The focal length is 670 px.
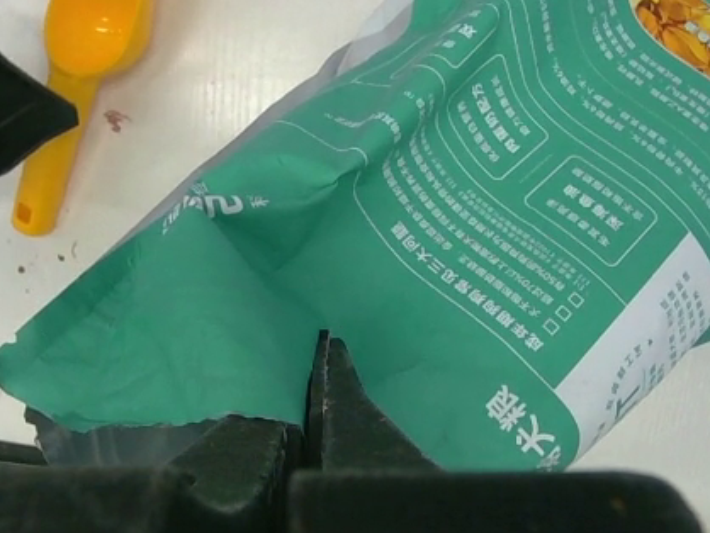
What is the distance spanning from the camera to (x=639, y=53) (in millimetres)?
202

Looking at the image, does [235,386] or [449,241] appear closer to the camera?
[235,386]

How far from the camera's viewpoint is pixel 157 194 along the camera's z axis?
437 mm

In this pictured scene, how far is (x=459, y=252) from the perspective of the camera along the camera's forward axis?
6.39 inches

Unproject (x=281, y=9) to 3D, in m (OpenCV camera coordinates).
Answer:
(-0.046, -0.161, 0.416)

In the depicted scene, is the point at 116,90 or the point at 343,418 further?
the point at 116,90

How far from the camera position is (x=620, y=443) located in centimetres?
43.2

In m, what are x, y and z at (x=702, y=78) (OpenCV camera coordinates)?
(0.108, -0.058, 0.207)

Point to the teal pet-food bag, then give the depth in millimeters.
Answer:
[527,194], 174 millimeters

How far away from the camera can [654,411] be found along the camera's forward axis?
0.428 m

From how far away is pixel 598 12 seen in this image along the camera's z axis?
19.9 cm

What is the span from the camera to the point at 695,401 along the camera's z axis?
16.71 inches

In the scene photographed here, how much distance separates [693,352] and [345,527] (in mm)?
446

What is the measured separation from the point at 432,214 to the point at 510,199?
2.3cm

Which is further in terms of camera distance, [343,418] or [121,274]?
[121,274]

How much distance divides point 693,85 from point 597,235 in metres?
0.068

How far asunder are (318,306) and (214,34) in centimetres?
32.2

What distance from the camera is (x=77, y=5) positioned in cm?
38.7
